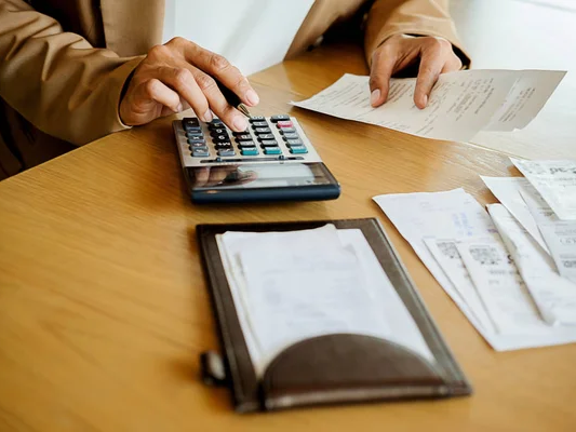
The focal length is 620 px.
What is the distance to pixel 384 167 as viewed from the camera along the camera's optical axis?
677 mm

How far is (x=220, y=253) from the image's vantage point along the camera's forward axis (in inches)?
19.3

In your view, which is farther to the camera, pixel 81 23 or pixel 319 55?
pixel 319 55

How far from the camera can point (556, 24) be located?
1.41 m

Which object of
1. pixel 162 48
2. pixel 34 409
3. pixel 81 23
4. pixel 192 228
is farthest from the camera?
pixel 81 23

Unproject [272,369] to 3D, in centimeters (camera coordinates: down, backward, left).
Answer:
(9, -37, 1)

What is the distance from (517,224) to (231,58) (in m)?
0.54

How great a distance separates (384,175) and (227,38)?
414 mm

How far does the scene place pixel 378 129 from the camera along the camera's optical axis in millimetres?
772

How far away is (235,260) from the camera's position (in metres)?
0.48

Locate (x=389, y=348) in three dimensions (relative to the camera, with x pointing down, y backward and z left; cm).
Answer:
(8, -40, -7)

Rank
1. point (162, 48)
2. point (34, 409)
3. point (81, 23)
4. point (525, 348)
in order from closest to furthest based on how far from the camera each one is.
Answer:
point (34, 409) < point (525, 348) < point (162, 48) < point (81, 23)

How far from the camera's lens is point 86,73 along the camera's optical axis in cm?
71

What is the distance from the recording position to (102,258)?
478mm

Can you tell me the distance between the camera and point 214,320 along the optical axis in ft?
1.41

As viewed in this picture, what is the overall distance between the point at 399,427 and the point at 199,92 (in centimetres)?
40

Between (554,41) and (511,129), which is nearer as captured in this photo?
(511,129)

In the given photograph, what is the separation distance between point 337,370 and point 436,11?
0.82 m

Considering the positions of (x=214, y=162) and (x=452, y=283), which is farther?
(x=214, y=162)

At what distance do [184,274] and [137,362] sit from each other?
0.09m

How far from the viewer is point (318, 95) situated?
851mm

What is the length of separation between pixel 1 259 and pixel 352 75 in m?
0.62

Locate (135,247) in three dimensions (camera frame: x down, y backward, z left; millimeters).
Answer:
(25, -495, 120)
